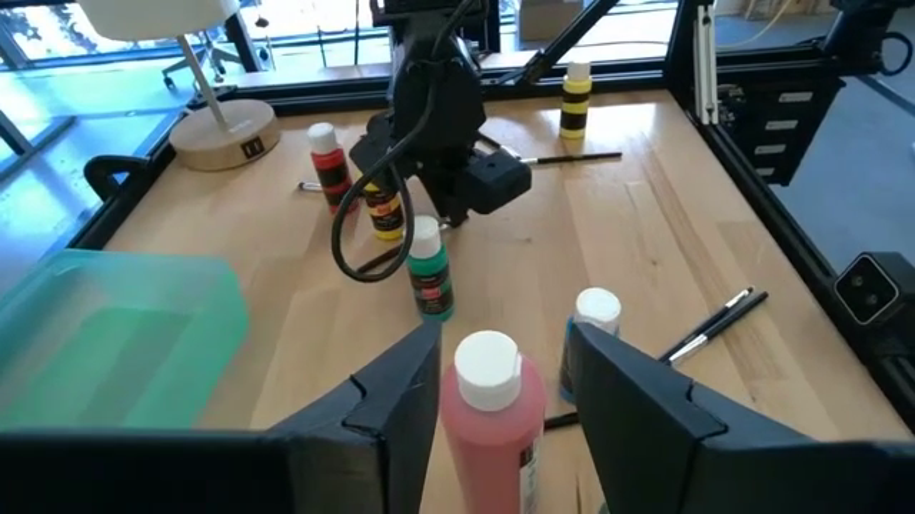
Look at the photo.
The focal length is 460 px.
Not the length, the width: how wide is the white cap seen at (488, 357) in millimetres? 26 mm
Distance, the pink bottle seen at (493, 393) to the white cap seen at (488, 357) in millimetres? 14 mm
